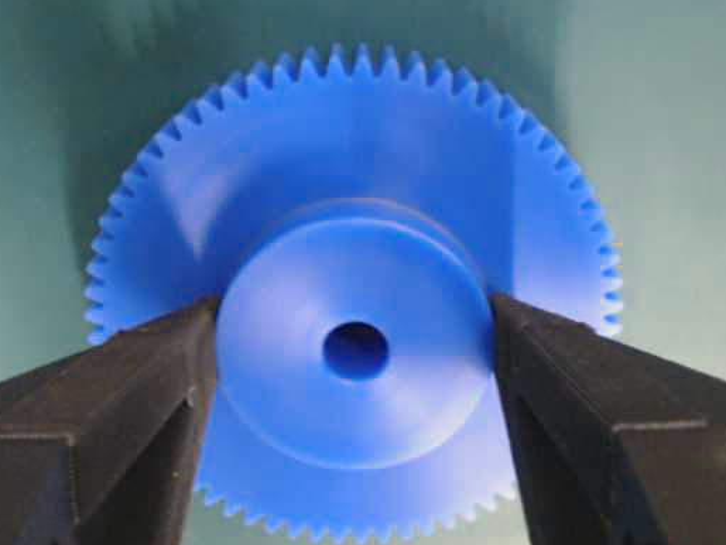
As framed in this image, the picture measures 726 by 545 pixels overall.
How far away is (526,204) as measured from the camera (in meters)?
0.158

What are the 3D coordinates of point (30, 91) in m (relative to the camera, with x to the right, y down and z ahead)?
(-0.062, -0.034, 0.168)

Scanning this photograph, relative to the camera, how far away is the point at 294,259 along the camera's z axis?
0.150 m

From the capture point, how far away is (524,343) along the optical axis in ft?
0.453

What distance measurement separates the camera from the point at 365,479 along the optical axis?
173 millimetres

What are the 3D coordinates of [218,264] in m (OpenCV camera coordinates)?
(-0.026, -0.001, 0.163)

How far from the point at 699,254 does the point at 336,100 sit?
0.083 metres

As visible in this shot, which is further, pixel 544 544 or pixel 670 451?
pixel 544 544

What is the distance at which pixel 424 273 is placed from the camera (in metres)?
0.151

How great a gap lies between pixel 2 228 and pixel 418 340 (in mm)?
86

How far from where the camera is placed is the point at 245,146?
156mm

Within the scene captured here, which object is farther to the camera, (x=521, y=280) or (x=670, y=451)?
(x=521, y=280)

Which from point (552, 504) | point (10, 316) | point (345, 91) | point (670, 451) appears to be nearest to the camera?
point (670, 451)

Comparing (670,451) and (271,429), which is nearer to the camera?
(670,451)

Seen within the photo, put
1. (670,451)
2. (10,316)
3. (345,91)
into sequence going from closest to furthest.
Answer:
(670,451), (345,91), (10,316)

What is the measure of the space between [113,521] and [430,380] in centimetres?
5.8

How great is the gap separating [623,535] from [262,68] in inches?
3.94

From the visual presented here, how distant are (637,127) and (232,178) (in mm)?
77

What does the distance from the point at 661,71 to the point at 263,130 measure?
7.5cm

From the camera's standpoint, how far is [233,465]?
17.2 cm

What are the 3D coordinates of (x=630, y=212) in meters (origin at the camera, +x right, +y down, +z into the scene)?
(0.053, -0.012, 0.178)

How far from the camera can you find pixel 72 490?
0.097 m

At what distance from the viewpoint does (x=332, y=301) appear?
0.503 feet
